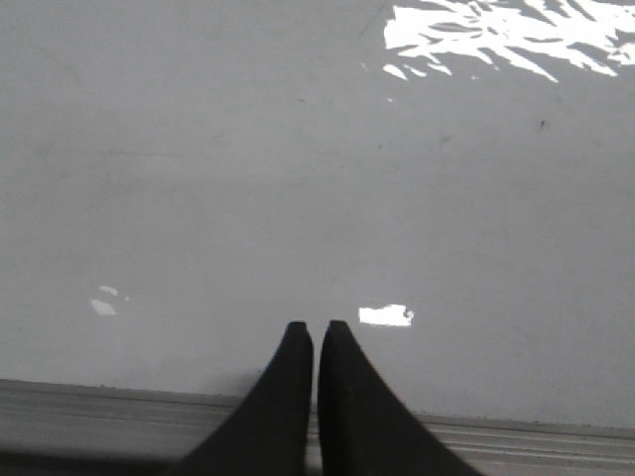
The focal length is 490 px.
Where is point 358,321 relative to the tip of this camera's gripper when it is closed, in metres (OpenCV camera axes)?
(0.014, 0.001, 0.044)

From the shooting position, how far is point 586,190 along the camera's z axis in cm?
16.1

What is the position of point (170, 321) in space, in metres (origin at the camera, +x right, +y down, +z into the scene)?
(-0.049, 0.034, 0.161)

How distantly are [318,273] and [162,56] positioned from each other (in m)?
0.09

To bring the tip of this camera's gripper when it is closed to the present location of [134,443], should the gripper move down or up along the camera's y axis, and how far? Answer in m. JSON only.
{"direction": "down", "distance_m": 0.038}

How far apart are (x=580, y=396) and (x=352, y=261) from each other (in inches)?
3.28

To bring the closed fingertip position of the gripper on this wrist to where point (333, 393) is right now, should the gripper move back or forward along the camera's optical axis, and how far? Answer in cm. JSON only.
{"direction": "back", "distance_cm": 3.2}

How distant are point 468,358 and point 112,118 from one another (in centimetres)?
14.2

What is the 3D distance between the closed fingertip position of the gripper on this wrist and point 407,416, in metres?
0.04

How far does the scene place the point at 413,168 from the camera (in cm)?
16.3

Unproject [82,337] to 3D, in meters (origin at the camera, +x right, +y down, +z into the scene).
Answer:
(-0.077, 0.039, 0.161)

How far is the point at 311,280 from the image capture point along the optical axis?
16.2cm

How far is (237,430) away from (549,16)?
0.537 ft

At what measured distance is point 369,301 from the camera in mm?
161

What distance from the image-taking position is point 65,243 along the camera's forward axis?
0.16 m

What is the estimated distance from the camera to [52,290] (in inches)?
6.39

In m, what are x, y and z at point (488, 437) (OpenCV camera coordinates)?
(0.054, 0.070, 0.157)

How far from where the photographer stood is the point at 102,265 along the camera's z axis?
16.3cm

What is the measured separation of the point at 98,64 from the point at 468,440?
17.4 cm

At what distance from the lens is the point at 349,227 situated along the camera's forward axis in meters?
0.16

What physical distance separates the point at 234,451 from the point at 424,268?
0.11 metres

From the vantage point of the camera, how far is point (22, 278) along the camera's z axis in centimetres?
16.3
